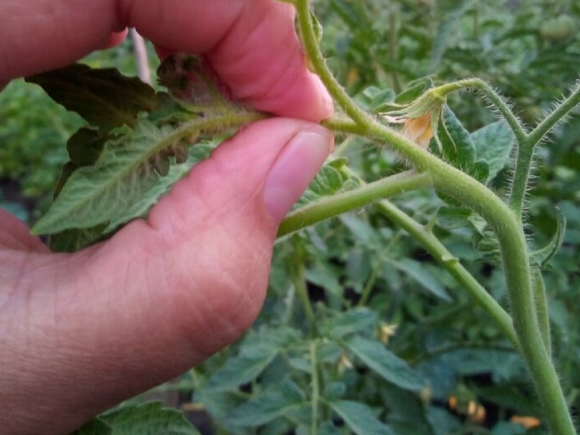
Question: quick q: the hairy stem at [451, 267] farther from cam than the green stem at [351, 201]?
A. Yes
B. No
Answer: A. Yes

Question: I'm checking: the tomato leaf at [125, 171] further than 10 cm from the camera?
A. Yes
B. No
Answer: A. Yes

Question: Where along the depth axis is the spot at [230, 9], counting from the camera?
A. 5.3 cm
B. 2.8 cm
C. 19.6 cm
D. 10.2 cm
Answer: C. 19.6 cm

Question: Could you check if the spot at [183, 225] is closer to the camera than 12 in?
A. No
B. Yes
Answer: B. Yes

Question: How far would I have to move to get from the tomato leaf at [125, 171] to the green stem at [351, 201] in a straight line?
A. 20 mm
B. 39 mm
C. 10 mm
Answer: B. 39 mm

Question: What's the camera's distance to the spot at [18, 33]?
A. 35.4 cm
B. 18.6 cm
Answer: B. 18.6 cm

